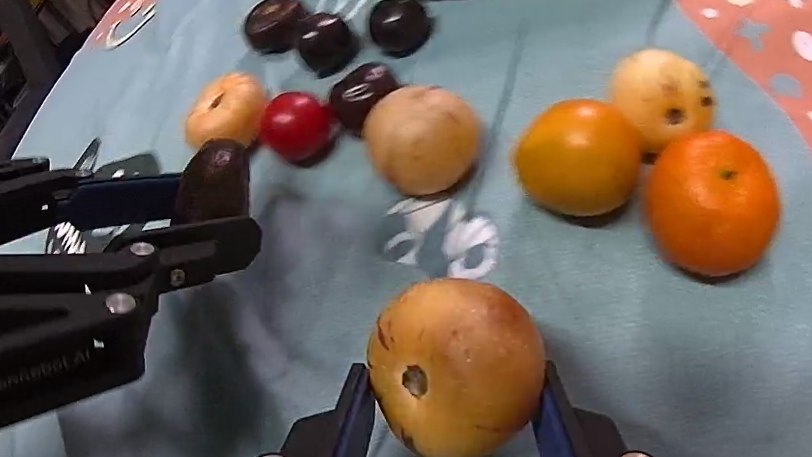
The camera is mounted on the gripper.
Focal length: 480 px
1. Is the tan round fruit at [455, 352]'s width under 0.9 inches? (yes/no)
no
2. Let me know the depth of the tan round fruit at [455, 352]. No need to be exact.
It's about 10 centimeters away.
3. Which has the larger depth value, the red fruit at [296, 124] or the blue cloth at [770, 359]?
It would be the red fruit.
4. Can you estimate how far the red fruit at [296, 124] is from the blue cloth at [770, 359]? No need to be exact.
They're about 20 centimeters apart.
